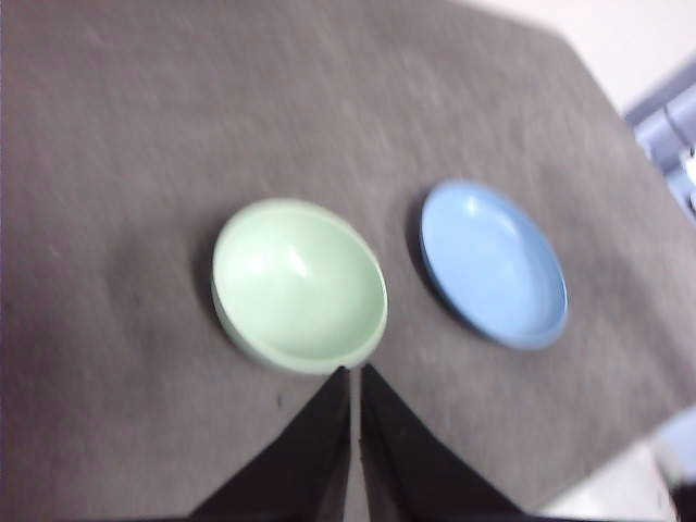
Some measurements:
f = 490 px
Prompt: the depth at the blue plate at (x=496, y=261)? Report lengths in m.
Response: 0.570

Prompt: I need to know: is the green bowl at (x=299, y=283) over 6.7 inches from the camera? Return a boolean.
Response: true

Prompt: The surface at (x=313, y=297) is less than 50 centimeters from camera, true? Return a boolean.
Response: true

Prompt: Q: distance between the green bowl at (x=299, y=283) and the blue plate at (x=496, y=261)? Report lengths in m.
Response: 0.265

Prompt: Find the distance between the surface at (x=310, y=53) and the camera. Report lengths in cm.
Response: 58.9

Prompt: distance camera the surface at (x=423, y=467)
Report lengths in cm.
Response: 7.7

